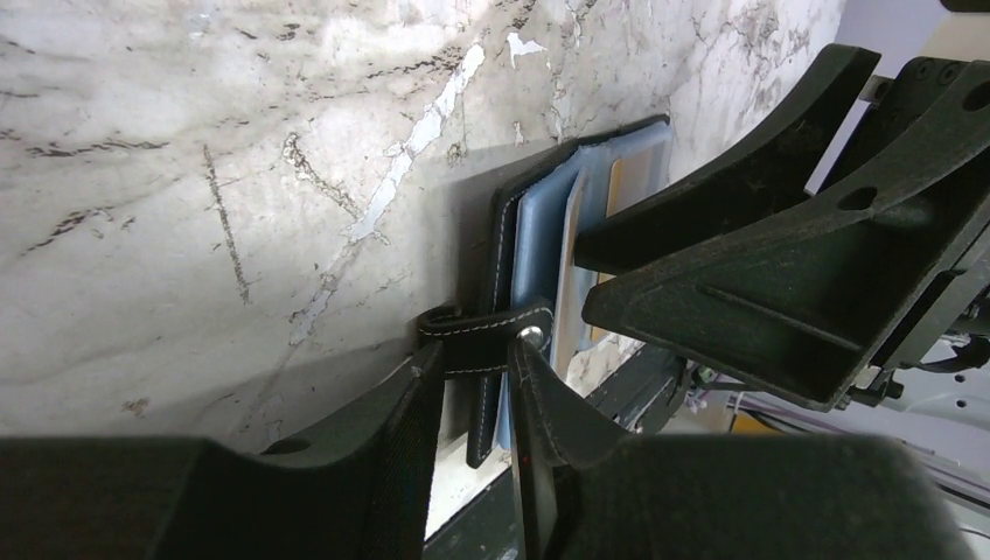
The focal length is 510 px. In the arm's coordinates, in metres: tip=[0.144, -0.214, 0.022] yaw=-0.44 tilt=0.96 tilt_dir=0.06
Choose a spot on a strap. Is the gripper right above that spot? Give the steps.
Strap: at (475, 337)
Going straight down, the gripper lands at: (475, 349)
Error right in the image ≈ 0.001 m
Error up in the image ≈ 0.004 m
Image right, in the arm's axes = (cos(yaw), sin(yaw)) = (cos(-0.44), sin(-0.44)) = (0.905, -0.426)
Image up, in the arm's axes = (-sin(yaw), cos(yaw)) = (0.426, 0.905)
Move = error right × image right + error up × image up = 0.001 × (0.905, -0.426) + 0.004 × (0.426, 0.905) = (0.003, 0.003) m
Target = tip + move = (0.144, -0.214) + (0.003, 0.003) = (0.147, -0.211) m
Distance to move = √(0.003² + 0.003²) = 0.004 m
Lined up (within 0.02 m)? 0.004 < 0.02, so yes
